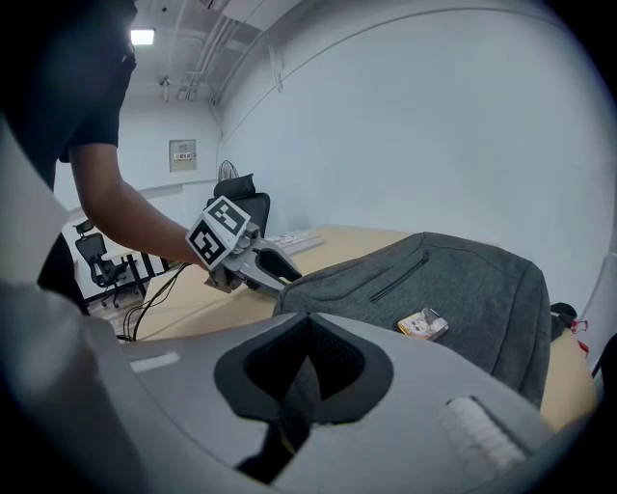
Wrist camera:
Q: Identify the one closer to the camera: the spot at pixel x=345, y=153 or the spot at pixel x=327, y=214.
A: It looks like the spot at pixel x=345, y=153 is nearer.
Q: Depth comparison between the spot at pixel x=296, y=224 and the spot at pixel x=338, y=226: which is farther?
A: That's the spot at pixel x=296, y=224.
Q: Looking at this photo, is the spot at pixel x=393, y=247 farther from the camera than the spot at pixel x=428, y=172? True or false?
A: False
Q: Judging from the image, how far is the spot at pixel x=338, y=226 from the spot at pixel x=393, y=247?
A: My estimate is 64.9 cm.
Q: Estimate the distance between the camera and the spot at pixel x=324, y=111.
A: That's 77.4 cm.
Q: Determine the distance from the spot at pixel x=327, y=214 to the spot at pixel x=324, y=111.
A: approx 71.5 cm
